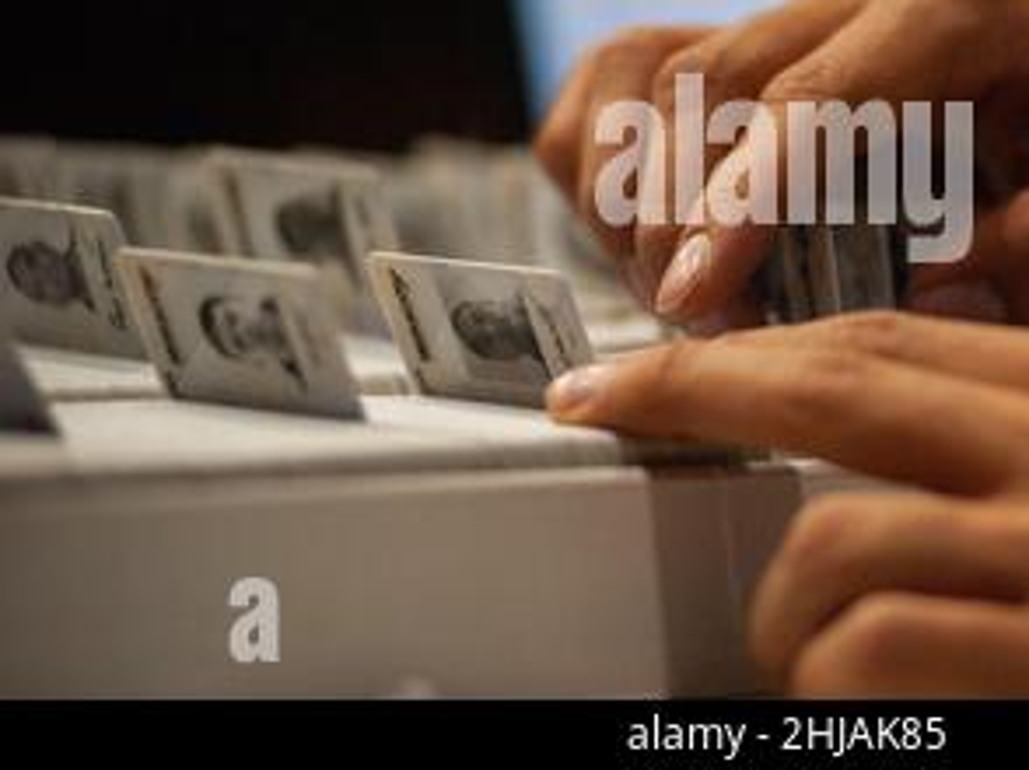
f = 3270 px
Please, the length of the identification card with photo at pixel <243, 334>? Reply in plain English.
8.2 cm, roughly.
